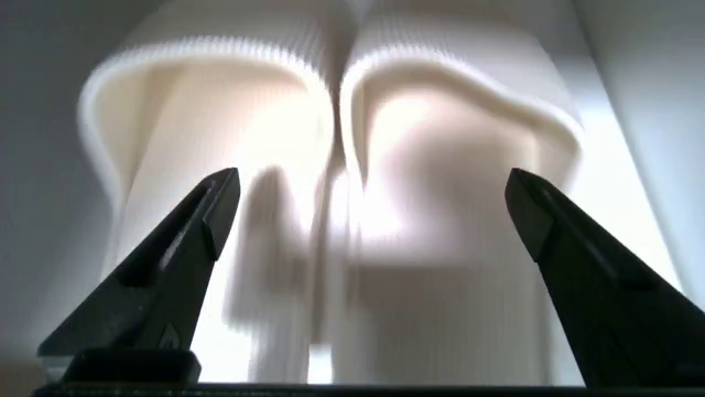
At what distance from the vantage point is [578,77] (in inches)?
7.30

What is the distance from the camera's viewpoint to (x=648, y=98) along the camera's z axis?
165 millimetres

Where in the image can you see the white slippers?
(286, 138)

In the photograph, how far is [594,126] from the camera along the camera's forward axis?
0.173m

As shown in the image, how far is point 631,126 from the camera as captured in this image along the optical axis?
0.169 metres

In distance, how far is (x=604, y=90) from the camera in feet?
0.589

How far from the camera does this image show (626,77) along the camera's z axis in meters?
0.174

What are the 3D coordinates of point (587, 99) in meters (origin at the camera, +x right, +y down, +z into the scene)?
(0.119, -0.050, 0.180)

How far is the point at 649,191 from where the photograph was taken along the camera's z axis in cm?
15.9

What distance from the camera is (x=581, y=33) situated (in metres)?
0.195
